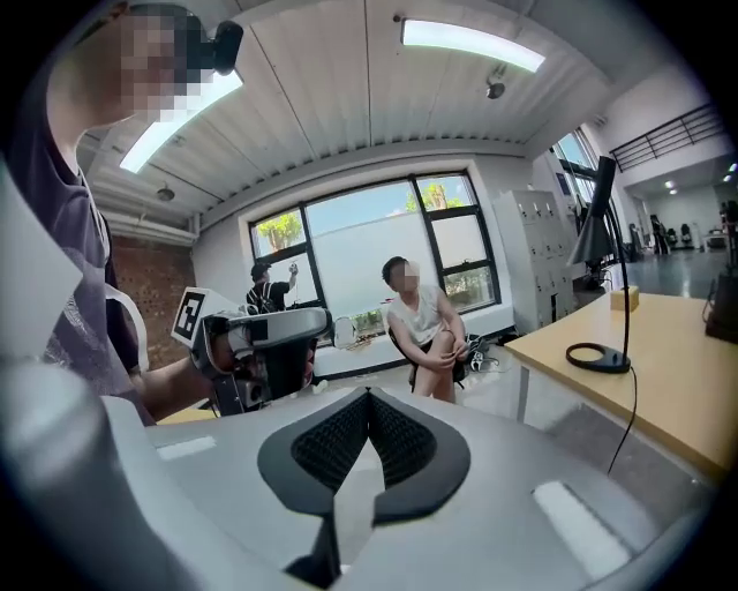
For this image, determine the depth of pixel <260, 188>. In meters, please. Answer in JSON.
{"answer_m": 1.883}
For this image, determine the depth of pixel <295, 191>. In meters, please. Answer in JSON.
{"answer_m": 1.999}
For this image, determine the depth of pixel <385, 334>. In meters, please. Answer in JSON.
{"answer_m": 2.424}
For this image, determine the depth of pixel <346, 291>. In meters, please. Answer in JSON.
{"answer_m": 2.406}
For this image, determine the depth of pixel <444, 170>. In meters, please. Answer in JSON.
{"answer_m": 2.181}
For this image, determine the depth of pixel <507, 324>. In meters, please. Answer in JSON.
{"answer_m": 2.130}
